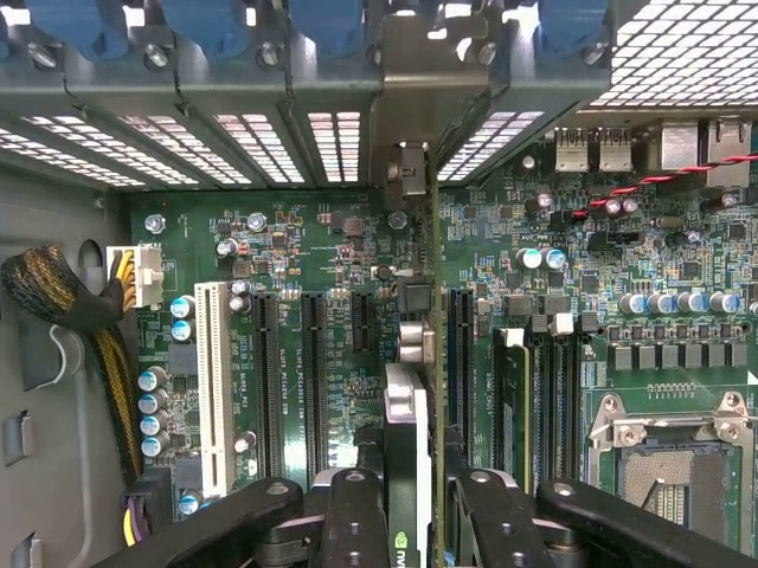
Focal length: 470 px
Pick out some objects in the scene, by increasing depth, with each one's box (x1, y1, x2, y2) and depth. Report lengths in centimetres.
1. blue plastic clip: [25, 0, 129, 62]; 7.4 cm
2. blue plastic clip: [161, 0, 250, 60]; 7.5 cm
3. blue plastic clip: [289, 0, 364, 59]; 7.7 cm
4. blue plastic clip: [538, 0, 608, 57]; 8.0 cm
5. white power connector: [107, 245, 163, 308]; 17.5 cm
6. white PCI slot: [194, 283, 235, 498]; 18.2 cm
7. silver capacitor: [140, 409, 168, 435]; 18.7 cm
8. silver capacitor: [137, 388, 167, 414]; 18.8 cm
9. silver capacitor: [137, 366, 168, 392]; 18.8 cm
10. silver capacitor: [141, 431, 171, 458]; 18.8 cm
11. black PCIe slot: [251, 293, 283, 477]; 19.1 cm
12. black PCIe slot: [448, 290, 475, 466]; 19.3 cm
13. black PCIe slot: [351, 291, 374, 353]; 19.3 cm
14. black PCIe slot: [301, 292, 328, 485]; 19.3 cm
15. silver capacitor: [618, 293, 645, 315]; 19.6 cm
16. silver capacitor: [648, 293, 676, 315]; 19.6 cm
17. silver capacitor: [677, 292, 708, 312]; 19.6 cm
18. silver capacitor: [709, 291, 739, 314]; 19.8 cm
19. green motherboard: [131, 146, 758, 554]; 19.8 cm

